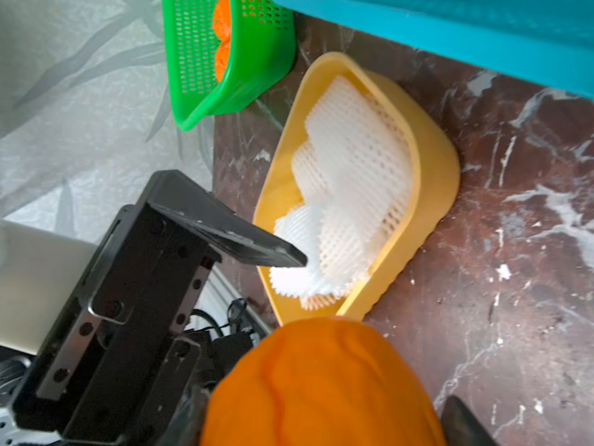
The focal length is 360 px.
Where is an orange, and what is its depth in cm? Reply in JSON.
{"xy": [322, 440], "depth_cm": 6.7}
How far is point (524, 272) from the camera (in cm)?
23.7
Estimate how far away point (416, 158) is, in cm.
22.2
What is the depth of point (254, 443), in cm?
6.7
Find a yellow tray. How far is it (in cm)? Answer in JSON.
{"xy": [432, 153], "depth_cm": 23.4}
